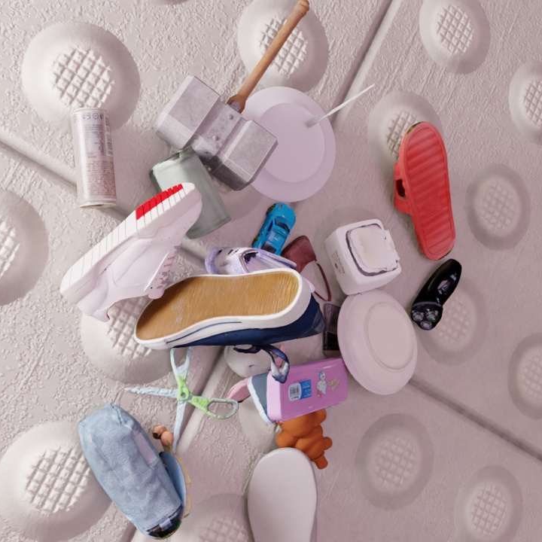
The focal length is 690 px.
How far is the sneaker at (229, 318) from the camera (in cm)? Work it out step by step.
Opposite edges: (162, 294), (320, 332)
Real size across the line of sight ≈ 22.5 cm
Size in pixels = sqrt((320 - 162)^2 + (332 - 294)^2) = 163 px
Distance from the camera = focal length * real size / size in pixels = 690 * 22.5 / 163 = 95.2 cm
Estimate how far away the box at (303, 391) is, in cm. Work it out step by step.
Opposite edges: (253, 402), (347, 379)
Real size across the line of sight ≈ 14.6 cm
Size in pixels = sqrt((347 - 253)^2 + (402 - 379)^2) = 97 px
Distance from the camera = focal length * real size / size in pixels = 690 * 14.6 / 97 = 103.9 cm
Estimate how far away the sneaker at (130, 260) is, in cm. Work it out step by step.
Opposite edges: (70, 302), (197, 190)
Real size across the line of sight ≈ 23.5 cm
Size in pixels = sqrt((197 - 70)^2 + (302 - 190)^2) = 169 px
Distance from the camera = focal length * real size / size in pixels = 690 * 23.5 / 169 = 95.9 cm
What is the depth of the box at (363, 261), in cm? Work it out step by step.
Opposite edges: (352, 222), (376, 288)
Real size across the line of sight ≈ 11.4 cm
Size in pixels = sqrt((376 - 352)^2 + (288 - 222)^2) = 70 px
Distance from the camera = focal length * real size / size in pixels = 690 * 11.4 / 70 = 112.4 cm
